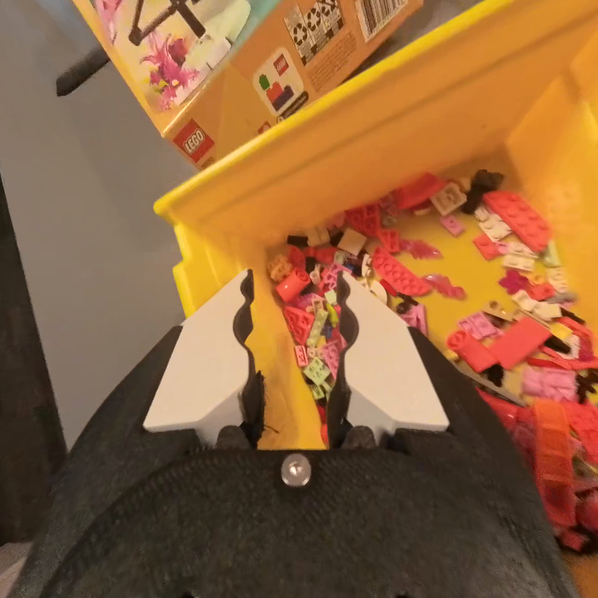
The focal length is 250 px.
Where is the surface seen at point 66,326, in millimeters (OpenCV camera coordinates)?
(-278, 33, 300)

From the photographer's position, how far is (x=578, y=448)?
0.498 feet

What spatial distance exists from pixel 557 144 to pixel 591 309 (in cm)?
9.5

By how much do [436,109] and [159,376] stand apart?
0.529 feet

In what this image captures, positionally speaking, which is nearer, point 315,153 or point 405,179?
point 315,153

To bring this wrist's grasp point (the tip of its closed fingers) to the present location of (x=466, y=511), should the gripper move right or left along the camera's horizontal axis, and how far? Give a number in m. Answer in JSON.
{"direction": "right", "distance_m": 0.030}

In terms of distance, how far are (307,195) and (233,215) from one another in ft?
0.158

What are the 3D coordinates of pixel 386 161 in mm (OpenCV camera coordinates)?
(52, -81, 148)

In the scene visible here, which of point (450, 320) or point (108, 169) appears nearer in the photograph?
point (450, 320)

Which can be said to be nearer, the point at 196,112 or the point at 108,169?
the point at 196,112

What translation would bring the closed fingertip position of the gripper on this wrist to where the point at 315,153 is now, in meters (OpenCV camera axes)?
(0.008, -0.057, -0.028)

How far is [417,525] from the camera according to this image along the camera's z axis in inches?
1.70

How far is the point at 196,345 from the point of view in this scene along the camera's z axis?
8.4 centimetres

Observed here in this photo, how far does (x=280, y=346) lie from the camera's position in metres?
0.186

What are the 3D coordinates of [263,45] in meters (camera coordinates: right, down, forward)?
(-0.022, -0.156, 0.154)

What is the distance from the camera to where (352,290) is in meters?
0.115

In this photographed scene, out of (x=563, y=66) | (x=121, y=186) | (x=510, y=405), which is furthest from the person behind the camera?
(x=121, y=186)

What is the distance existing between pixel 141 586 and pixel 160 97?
232mm

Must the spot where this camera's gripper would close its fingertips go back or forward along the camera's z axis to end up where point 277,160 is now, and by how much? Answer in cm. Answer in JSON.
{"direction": "back", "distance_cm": 3.1}

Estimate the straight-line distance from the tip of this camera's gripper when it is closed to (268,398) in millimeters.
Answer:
79

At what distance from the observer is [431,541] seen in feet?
0.136

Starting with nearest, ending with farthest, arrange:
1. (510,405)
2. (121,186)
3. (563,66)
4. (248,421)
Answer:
1. (248,421)
2. (563,66)
3. (510,405)
4. (121,186)

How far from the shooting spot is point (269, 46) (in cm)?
15.6

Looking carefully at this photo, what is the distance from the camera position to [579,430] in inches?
5.93

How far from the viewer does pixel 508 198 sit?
161 millimetres

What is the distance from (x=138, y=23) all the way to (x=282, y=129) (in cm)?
17.0

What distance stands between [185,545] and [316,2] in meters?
0.244
